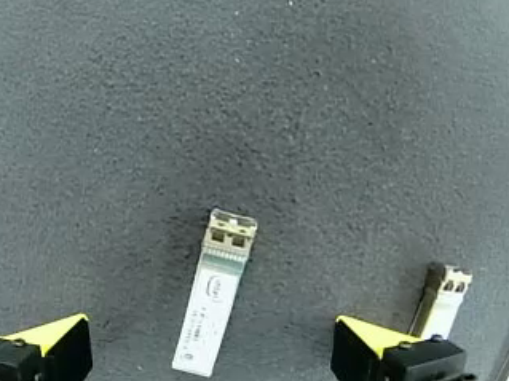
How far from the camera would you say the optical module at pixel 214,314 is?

10.3 centimetres

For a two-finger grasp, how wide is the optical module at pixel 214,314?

1.4 centimetres

